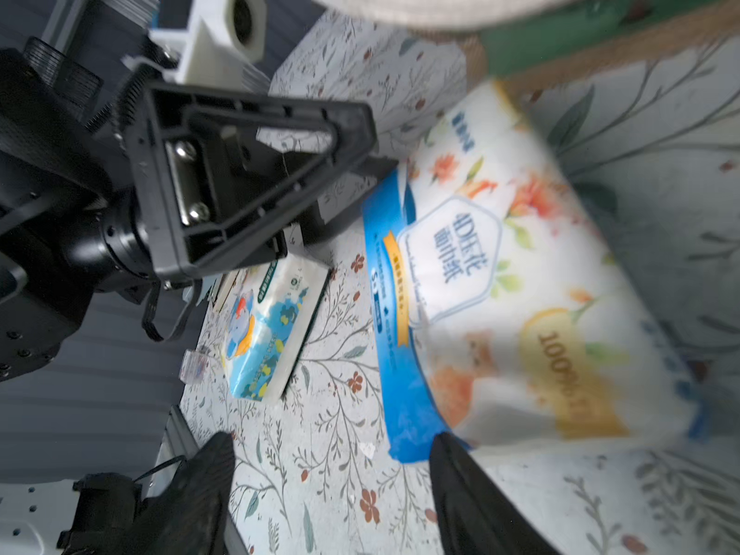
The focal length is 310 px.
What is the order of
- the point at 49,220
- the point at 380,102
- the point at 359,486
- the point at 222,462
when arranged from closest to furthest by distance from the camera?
the point at 222,462 < the point at 49,220 < the point at 359,486 < the point at 380,102

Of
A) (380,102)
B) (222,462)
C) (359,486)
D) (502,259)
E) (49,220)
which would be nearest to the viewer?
(222,462)

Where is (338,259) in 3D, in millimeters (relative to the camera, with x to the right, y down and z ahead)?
(-33, -17, 306)

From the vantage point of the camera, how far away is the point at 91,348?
53.1 centimetres

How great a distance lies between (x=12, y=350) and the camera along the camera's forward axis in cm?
15.0

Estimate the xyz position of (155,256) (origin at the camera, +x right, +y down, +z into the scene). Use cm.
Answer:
(-7.8, -0.7, 10.4)

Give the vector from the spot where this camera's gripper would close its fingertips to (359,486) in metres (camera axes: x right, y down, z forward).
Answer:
(0.002, 0.085, 0.121)

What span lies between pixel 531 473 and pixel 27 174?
0.875 ft

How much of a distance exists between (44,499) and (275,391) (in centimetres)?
25.9

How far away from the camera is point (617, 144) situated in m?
0.161

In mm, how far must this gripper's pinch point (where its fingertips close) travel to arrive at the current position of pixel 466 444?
55

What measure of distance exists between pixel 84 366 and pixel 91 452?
6.01 inches

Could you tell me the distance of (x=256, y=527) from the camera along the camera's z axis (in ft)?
0.945

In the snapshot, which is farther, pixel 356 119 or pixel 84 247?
pixel 84 247

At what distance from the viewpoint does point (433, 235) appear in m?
0.130

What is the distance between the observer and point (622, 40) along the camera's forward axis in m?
0.165

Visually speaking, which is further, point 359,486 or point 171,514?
point 359,486

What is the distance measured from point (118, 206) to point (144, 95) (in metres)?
0.081

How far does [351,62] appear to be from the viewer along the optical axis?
399 millimetres

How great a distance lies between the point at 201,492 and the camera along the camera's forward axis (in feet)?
0.232

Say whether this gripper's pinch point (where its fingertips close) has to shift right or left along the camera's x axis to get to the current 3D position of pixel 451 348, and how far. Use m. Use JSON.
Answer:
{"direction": "right", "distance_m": 0.041}

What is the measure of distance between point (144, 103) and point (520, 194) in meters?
0.128

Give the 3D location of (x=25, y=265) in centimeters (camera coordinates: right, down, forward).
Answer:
(-18.0, -0.6, 14.2)

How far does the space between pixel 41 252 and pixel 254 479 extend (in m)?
0.271

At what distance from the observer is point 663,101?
15.2cm

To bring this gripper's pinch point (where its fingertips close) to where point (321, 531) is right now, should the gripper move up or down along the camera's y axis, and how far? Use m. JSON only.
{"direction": "down", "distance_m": 0.126}

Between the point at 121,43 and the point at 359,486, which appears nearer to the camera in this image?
the point at 359,486
